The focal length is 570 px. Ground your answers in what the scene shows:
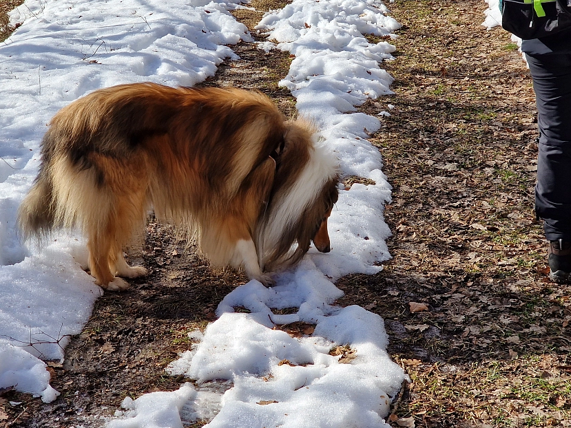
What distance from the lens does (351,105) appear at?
19.6 ft

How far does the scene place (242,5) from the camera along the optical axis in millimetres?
8639

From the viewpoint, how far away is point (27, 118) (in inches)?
201

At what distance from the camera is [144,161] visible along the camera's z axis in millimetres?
3356

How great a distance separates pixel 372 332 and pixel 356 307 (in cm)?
22

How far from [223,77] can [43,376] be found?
4.25 m

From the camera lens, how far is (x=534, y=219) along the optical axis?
14.0 ft

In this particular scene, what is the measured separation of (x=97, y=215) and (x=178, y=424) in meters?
1.36

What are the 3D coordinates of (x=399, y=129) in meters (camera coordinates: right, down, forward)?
(1.12, -0.83, 5.61)

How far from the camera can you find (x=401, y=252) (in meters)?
4.05

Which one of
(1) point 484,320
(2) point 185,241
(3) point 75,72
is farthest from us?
(3) point 75,72

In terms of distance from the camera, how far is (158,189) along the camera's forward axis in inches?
138

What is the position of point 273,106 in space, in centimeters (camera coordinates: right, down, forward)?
(-8, -69, 366)

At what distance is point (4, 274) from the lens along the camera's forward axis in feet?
11.1

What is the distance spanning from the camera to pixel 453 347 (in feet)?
10.4

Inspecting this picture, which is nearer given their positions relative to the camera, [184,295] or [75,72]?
[184,295]

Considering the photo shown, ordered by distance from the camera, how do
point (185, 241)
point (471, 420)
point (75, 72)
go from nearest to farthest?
point (471, 420) → point (185, 241) → point (75, 72)

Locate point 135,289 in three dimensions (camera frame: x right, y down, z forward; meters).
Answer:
(-0.97, 0.49, 3.68)

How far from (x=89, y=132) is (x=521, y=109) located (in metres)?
4.33

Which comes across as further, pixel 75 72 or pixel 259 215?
pixel 75 72

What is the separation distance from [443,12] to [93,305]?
7.01m

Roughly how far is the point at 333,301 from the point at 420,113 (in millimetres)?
2992

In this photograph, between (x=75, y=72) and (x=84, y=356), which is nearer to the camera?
(x=84, y=356)
